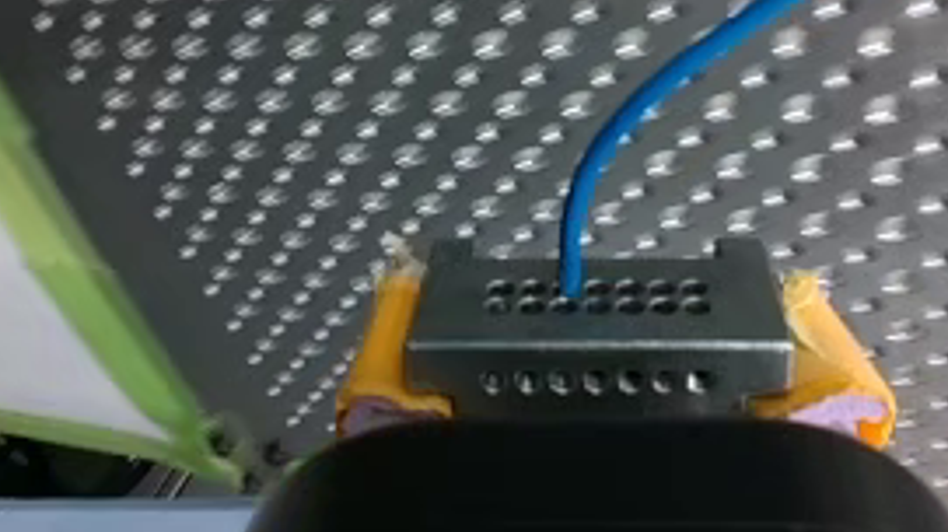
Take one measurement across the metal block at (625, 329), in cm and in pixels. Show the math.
Actual size ≈ 4.0 cm
Opposite edges: (411, 329), (785, 329)
Size in the image = 785 - 411 = 374 px
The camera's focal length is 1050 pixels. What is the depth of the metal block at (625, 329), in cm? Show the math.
Distance from the camera = focal length × actual size / size in the image = 1050 × 4.0 / 374 = 11.2 cm
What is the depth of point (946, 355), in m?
0.305
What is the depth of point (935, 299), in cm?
29.1
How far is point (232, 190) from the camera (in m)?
0.359
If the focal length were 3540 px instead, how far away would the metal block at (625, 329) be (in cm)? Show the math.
Distance from the camera = focal length × actual size / size in the image = 3540 × 4.0 / 374 = 37.9 cm
